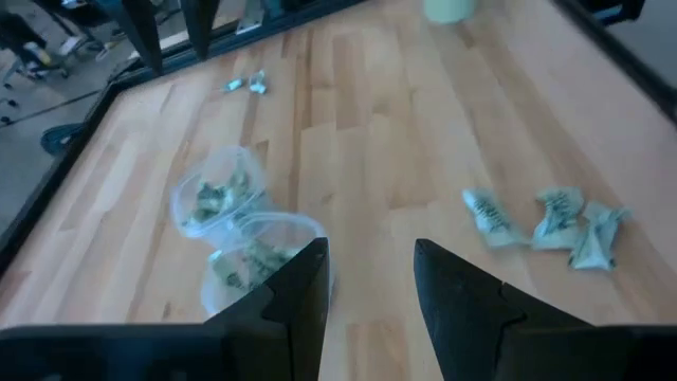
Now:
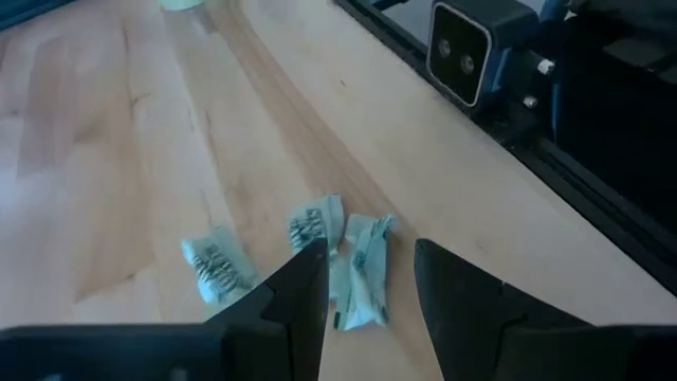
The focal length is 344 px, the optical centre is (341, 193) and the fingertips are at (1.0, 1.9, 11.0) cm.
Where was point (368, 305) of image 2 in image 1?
[601, 255]
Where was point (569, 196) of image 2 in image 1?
out of view
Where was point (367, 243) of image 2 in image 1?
[605, 221]
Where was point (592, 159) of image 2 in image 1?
out of view
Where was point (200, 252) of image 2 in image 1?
[478, 199]
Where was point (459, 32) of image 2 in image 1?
out of view
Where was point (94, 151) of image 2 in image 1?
[388, 121]
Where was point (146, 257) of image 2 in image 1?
[433, 195]
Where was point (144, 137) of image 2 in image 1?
[423, 117]
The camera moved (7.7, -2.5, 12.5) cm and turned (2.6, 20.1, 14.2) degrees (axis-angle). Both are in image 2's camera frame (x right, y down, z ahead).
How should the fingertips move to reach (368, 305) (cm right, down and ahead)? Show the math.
Match in image 1: (601, 255)
Lens distortion: small
With the camera's turn undone = (601, 255) rotated by (-2.6, -20.1, -14.2) degrees = (455, 218)
Shift in x = 455 - 368 = 87 px
Pixels from centre = 455 - 341 = 114 px
Depth = (focal length * move right - pixels from centre * move ahead) / shift = (344 * 7.7 - 114 * 12.5) / 87 = (2648.8 - 1425) / 87 = 1223.8 / 87 = 14.1 cm
Right of the camera = (x - centre x) * depth / focal length = (368 - 341) * 14.1 / 344 = 1.1 cm
Down from the camera = (y - centre y) * depth / focal length = (305 - 193) * 14.1 / 344 = 4.6 cm
Offset = (right, down, depth) - fingertips = (1.1, 4.6, 14.1) - (1.0, 1.9, 11.0) = (0.1, 2.7, 3.1) cm
Between the fingers? no
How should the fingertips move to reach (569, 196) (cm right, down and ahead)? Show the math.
Match in image 1: out of view, so can't triangulate
Depth ~ 15.4 cm
Right of the camera = (x - centre x) * depth / focal length = (569 - 341) * 15.4 / 344 = 10.2 cm
Down from the camera = (y - centre y) * depth / focal length = (196 - 193) * 15.4 / 344 = 0.1 cm
Offset = (right, down, depth) - fingertips = (10.2, 0.1, 15.4) - (1.0, 1.9, 11.0) = (9.2, -1.8, 4.4) cm
Between the fingers? no
